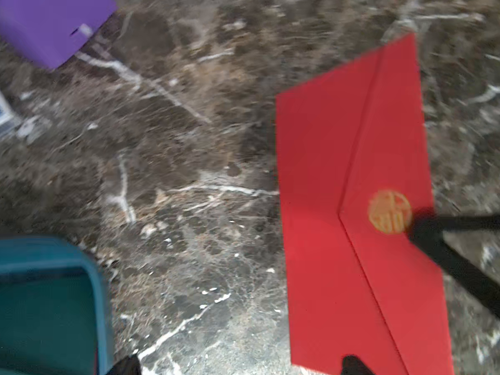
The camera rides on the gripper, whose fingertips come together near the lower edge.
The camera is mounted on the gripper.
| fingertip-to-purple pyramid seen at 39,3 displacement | left 17.3 centimetres, then up 12.8 centimetres, then forward 23.9 centimetres |
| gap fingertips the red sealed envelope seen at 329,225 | 14.3 centimetres |
